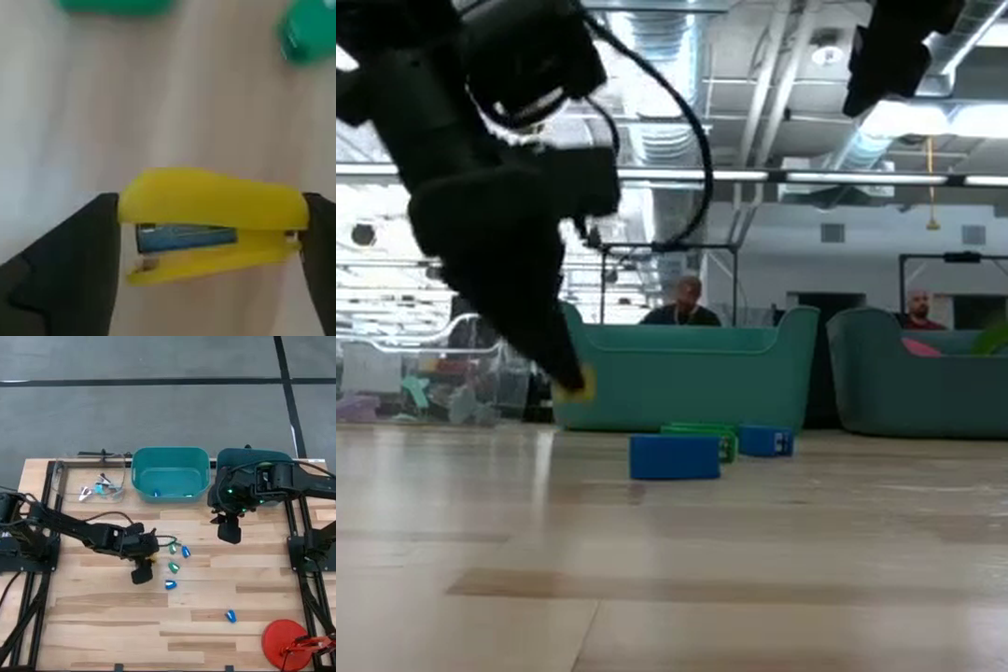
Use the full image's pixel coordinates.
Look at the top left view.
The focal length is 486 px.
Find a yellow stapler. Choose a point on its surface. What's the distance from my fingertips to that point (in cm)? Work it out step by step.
Where the fingertips would meet: pixel (215, 214), depth ≈ 11.0 cm
Yellow stapler: pixel (211, 223), depth ≈ 9.9 cm
Ahead = object depth − fingertip depth = 9.9 − 11.0 = -1.1 cm
Right of the fingertips ≈ -0.2 cm
Down from the fingertips ≈ 0.0 cm
Straight-line distance = √(ahead² + right² + down²) = √((-1.1)² + (-0.2)² + 0.0²) = 1.1 cm
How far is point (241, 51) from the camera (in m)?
0.150
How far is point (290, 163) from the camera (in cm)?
14.4
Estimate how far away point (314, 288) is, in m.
0.097
